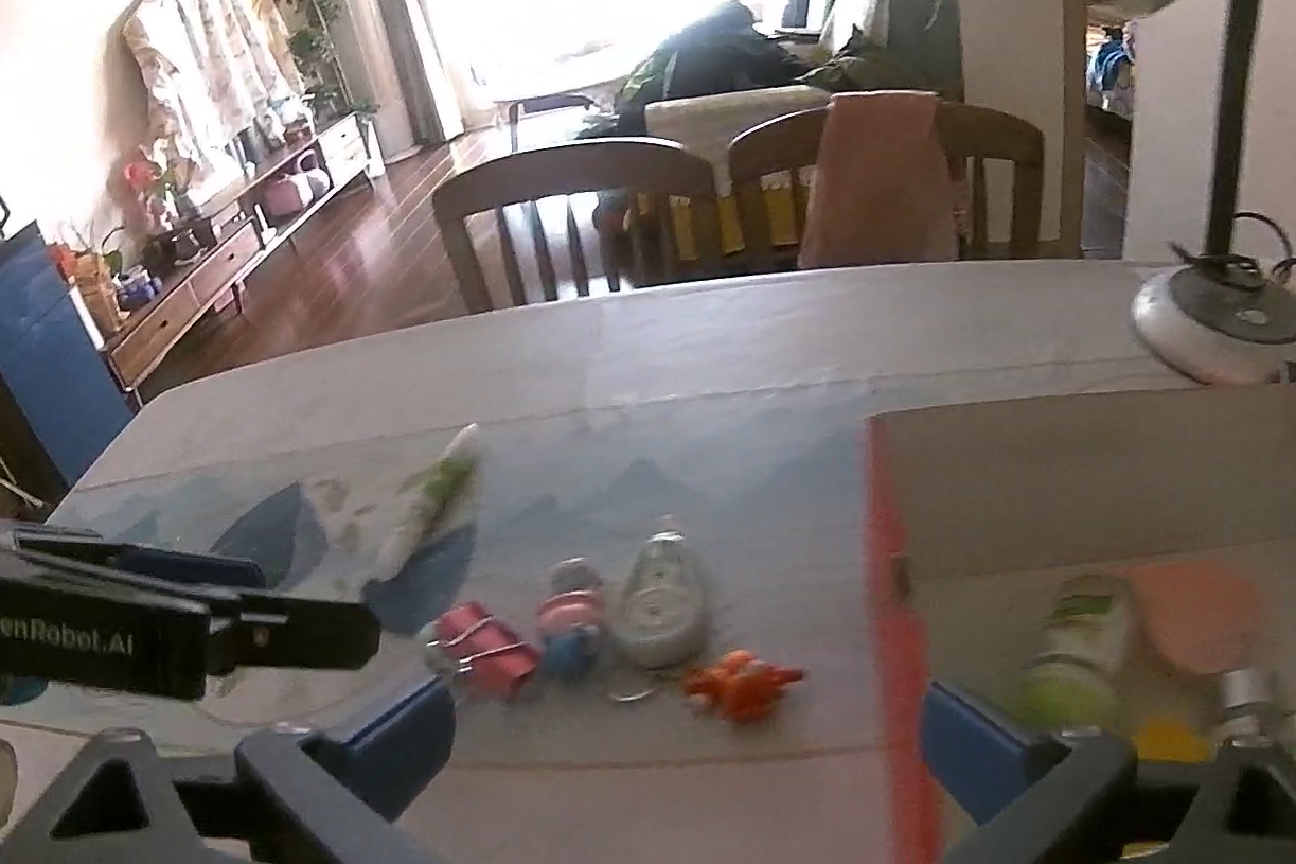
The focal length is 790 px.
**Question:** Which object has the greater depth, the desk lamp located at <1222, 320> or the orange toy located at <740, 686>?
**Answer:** The more distant is the desk lamp.

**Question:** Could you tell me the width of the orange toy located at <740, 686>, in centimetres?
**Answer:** It's about 4.6 cm across.

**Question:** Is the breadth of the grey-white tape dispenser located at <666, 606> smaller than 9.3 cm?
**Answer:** yes

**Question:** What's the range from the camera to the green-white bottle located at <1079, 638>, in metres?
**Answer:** Approximately 0.302 m.

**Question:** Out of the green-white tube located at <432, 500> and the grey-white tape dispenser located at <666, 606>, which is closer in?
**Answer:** The nearer one is the grey-white tape dispenser.

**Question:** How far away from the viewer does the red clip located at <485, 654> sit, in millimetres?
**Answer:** Its depth is about 371 mm.

